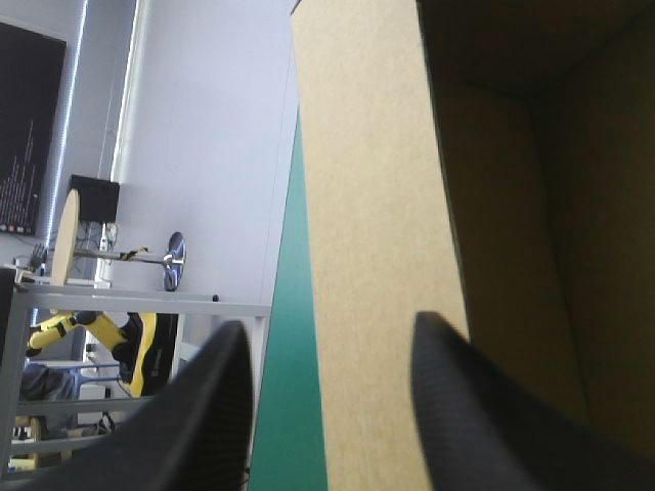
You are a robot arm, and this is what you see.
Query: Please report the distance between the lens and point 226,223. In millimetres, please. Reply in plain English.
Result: Measured from the camera, point 226,223 is 2201 millimetres away.
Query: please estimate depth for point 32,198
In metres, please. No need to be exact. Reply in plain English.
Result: Relative to the camera, point 32,198 sits at a depth of 3.44 metres.
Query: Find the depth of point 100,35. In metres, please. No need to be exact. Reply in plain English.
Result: The camera sees point 100,35 at a depth of 3.69 metres.
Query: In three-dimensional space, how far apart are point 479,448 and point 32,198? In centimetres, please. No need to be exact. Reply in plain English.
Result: A string stretched from point 479,448 to point 32,198 would measure 391 centimetres.
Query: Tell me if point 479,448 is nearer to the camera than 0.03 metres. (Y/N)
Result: N
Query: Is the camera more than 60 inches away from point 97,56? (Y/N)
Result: Y
